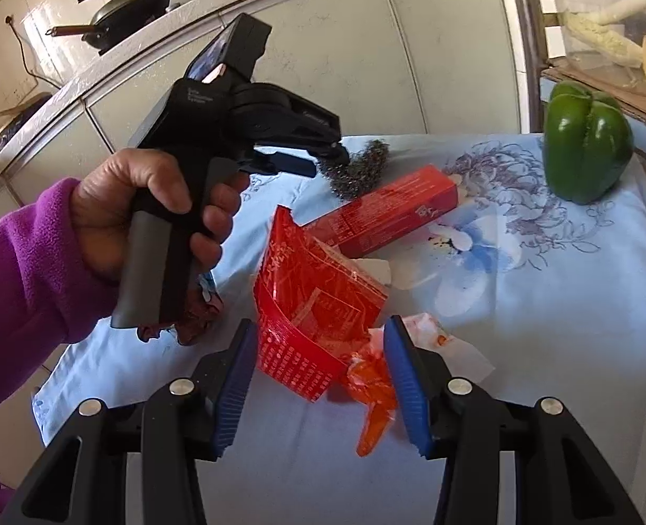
### Range to the crumpled dark red wrapper at (200, 318)?
9.1 inches.

### Does the torn red wrapper at (313, 309) fall at a range of less than 2.7 inches from the camera? (yes/no)
No.

### What's the range from the camera to the red carton at (388, 211)?
I'd say 9.0 inches.

### Could you figure out which of the spot at pixel (414, 347) and the orange wrapper scrap at (369, 394) is farther away?
Farther: the orange wrapper scrap at (369, 394)

### Check: the scrubber at (364, 170) nearer than 30 inches to camera? (yes/no)
Yes.

### i need the depth for the green bell pepper at (586, 146)
The depth is 6.0 inches.

### Estimate the true distance between the orange wrapper scrap at (369, 394) and the crumpled dark red wrapper at (200, 318).
Close to 5.8 inches.

